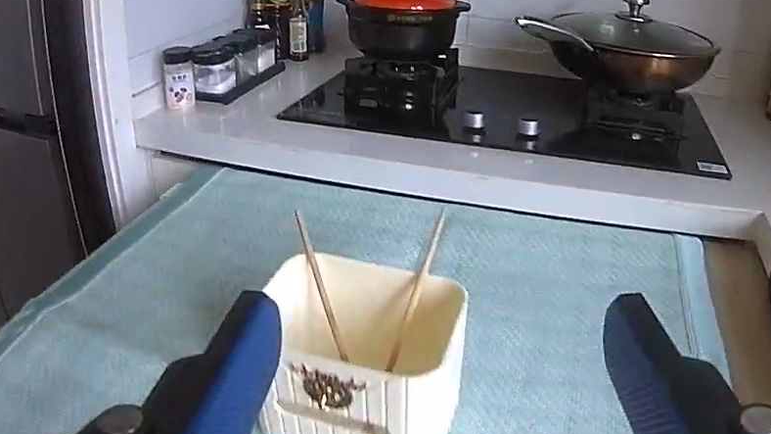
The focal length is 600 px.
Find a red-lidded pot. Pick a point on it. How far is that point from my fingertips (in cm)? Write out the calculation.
Where the fingertips would meet: at (444, 304), depth: about 12.9 cm
Red-lidded pot: at (402, 20), depth: about 105.8 cm
Forward = object depth - fingertip depth = 105.8 - 12.9 = 92.9 cm
Right of the fingertips: about -6.7 cm
Down from the fingertips: about -24.7 cm
Straight-line distance = sqrt(forward^2 + right^2 + down^2) = sqrt(92.9^2 + (-6.7)^2 + (-24.7)^2) = 96.4 cm
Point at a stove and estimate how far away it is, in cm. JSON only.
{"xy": [440, 99], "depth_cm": 112.9}
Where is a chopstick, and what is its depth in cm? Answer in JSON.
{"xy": [294, 214], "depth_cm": 83.5}
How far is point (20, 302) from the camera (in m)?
1.23
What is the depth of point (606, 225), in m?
0.83
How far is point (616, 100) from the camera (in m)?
1.02
